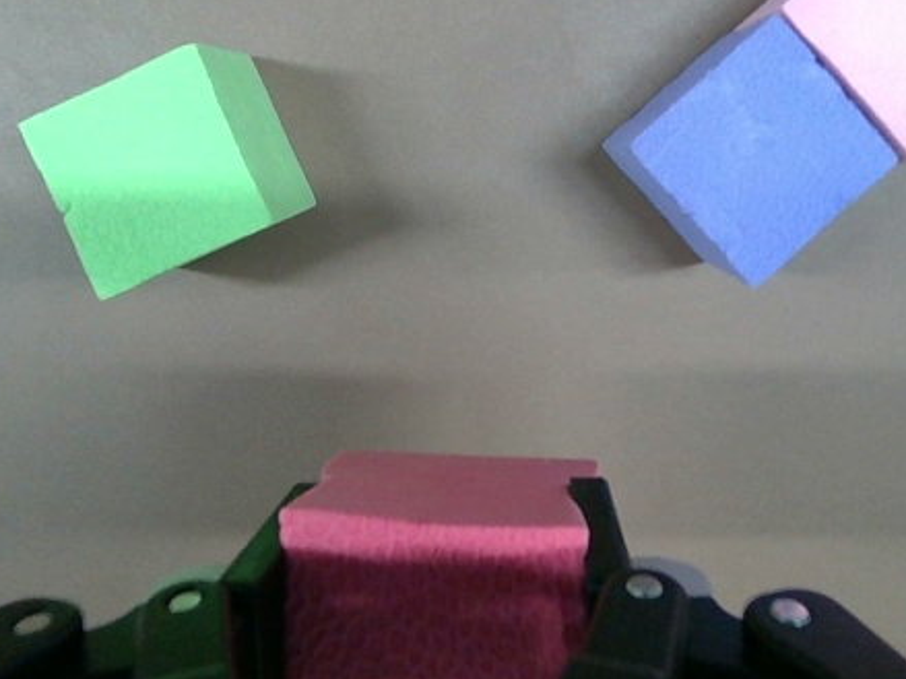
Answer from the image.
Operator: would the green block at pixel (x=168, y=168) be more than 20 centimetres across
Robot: No
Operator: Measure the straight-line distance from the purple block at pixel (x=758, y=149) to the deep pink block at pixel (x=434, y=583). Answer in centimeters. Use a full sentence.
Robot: From the purple block at pixel (x=758, y=149) to the deep pink block at pixel (x=434, y=583) it is 16.2 centimetres.
